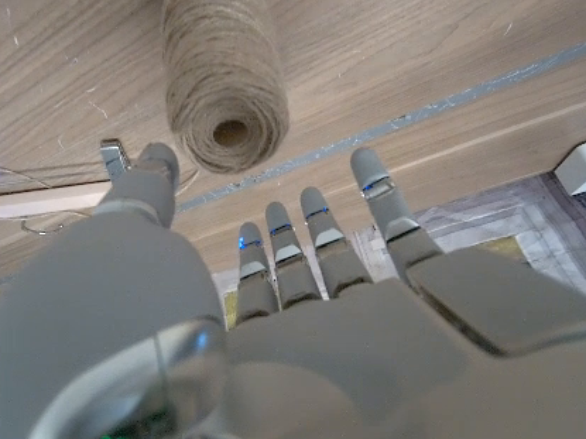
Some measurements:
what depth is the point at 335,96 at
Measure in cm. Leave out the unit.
31.0

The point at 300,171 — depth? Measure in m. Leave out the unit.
0.402

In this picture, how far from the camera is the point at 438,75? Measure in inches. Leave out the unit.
12.7

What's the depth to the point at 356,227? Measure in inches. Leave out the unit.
23.6

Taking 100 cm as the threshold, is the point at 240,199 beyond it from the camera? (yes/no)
No.

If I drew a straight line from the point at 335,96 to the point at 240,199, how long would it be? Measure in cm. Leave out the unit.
17.9

